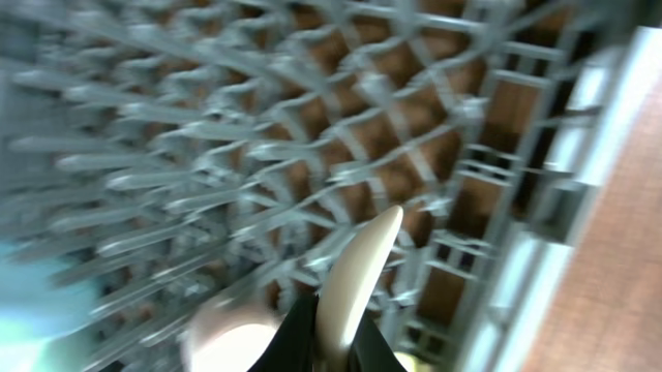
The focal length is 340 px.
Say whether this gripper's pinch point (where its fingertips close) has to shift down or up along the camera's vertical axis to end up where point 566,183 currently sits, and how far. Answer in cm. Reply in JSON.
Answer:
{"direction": "up", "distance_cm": 3.6}

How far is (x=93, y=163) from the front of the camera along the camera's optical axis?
0.332 metres

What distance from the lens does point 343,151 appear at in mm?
274

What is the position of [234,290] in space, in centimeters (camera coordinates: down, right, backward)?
(9.6, -8.4, -30.2)

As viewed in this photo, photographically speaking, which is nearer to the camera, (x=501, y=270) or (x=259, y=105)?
(x=501, y=270)

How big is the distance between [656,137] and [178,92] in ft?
1.187

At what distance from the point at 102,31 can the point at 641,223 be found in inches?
18.45

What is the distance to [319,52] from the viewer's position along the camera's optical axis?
0.881 feet

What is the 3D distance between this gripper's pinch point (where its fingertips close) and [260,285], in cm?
22.6

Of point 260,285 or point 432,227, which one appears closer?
point 432,227

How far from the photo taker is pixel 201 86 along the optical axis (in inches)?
11.58

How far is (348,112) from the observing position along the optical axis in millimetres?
270

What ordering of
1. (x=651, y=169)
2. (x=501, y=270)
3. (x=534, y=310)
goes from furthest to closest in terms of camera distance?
(x=651, y=169) → (x=501, y=270) → (x=534, y=310)

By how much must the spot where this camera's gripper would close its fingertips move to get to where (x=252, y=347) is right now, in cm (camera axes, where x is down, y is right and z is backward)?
(6.8, -4.7, -11.6)

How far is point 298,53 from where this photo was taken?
0.874 ft

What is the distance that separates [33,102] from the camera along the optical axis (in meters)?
0.353

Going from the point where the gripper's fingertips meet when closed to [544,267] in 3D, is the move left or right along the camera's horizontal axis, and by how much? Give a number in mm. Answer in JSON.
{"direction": "right", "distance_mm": 100}

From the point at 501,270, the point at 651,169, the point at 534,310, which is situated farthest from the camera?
the point at 651,169

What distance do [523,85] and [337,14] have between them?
0.144 metres

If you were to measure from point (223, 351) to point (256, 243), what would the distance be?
10.3cm

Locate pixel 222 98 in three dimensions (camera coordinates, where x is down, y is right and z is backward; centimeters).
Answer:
(-7.3, -8.9, -28.4)

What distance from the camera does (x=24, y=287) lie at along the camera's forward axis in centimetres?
26.4

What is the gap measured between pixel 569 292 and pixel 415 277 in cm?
11.0

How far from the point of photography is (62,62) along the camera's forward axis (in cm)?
34.1

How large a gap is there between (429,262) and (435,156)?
8.2 centimetres

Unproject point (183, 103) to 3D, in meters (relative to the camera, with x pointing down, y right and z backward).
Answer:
(-0.073, -0.130, -0.302)

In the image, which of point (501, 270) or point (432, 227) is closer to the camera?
point (501, 270)
